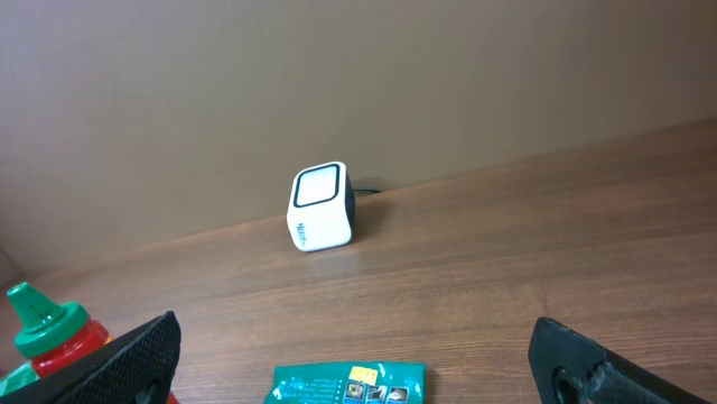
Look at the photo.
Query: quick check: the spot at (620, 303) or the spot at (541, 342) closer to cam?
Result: the spot at (541, 342)
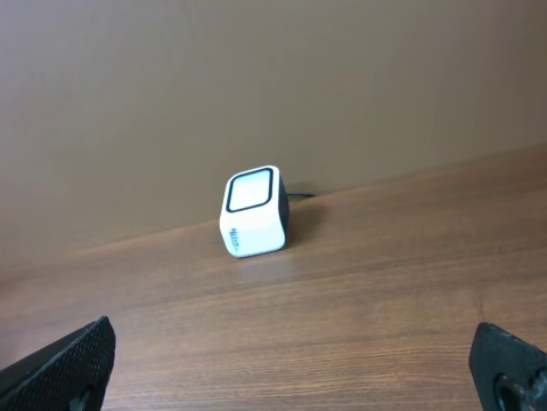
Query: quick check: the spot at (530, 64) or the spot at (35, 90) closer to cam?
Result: the spot at (530, 64)
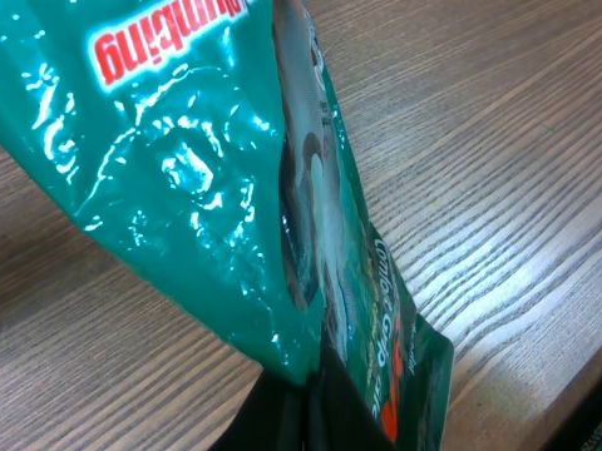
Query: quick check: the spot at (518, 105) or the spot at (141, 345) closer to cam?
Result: the spot at (141, 345)
